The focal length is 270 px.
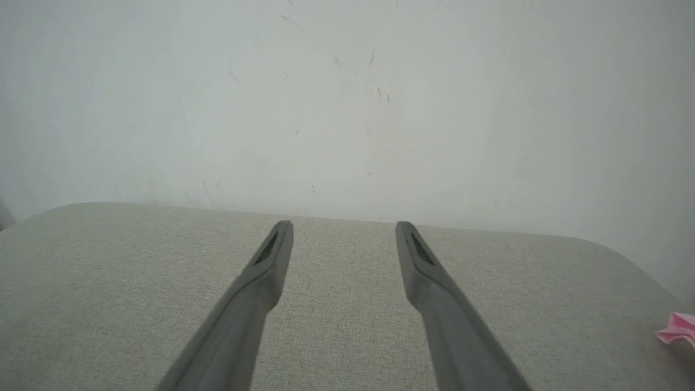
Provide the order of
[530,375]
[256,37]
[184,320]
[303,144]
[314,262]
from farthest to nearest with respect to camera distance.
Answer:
[303,144]
[256,37]
[314,262]
[184,320]
[530,375]

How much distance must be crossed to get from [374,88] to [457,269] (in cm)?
33.8

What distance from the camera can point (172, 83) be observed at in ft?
1.754

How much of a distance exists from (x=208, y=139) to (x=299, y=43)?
0.934 feet

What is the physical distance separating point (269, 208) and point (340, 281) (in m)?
0.382

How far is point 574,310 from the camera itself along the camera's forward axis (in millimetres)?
290

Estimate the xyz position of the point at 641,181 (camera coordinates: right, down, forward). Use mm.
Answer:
(596, -26, 505)

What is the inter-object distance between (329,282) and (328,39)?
0.402 metres

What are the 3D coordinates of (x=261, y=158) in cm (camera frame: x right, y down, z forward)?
(-18.1, -7.9, 58.8)

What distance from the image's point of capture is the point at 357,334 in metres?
0.253

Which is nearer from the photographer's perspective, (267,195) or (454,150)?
(454,150)

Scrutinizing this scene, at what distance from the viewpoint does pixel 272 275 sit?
0.083 m

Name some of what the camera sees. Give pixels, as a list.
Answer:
- garment [676, 328]

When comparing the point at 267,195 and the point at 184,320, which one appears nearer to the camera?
the point at 184,320

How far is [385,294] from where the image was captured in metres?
0.301

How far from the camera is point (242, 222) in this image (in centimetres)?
45.2

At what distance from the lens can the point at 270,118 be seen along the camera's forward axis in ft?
1.783

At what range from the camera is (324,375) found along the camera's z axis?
21.9cm
